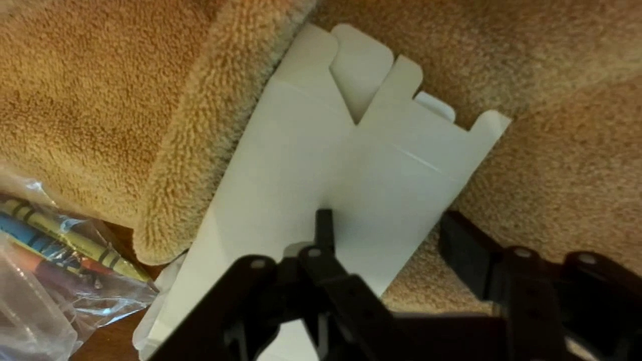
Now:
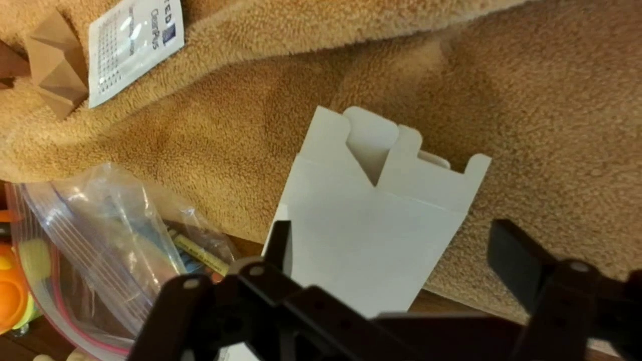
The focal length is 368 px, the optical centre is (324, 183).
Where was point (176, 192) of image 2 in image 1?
[15, 165]
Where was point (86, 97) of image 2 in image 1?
out of view
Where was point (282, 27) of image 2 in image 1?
out of view
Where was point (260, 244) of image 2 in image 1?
[130, 229]
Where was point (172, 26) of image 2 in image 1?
out of view
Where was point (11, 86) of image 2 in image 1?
out of view
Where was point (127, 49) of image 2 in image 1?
out of view
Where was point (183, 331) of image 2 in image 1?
on the gripper
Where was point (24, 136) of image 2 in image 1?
out of view
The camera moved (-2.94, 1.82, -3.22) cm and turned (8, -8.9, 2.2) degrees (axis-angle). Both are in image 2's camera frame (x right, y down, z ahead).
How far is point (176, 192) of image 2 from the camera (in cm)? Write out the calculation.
Match in image 1: (15, 165)
Lens distortion: small
Corrected for the turn = (15, 165) rotated by (-8, 8.9, -2.2) degrees = (101, 225)
Parallax in x = 101 - 176 = -75 px
Pixels from centre = 101 - 324 = -223 px
Depth = (focal length * move right - pixels from centre * move ahead) / parallax = (368 * (-2.94) - (-223) * (-3.22)) / (-75) = (-1081.92 - 718.06) / (-75) = -1799.98 / (-75) = 24.0 cm
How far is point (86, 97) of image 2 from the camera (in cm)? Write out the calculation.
Match in image 1: out of view, so can't triangulate
Estimated depth ≈ 22.7 cm
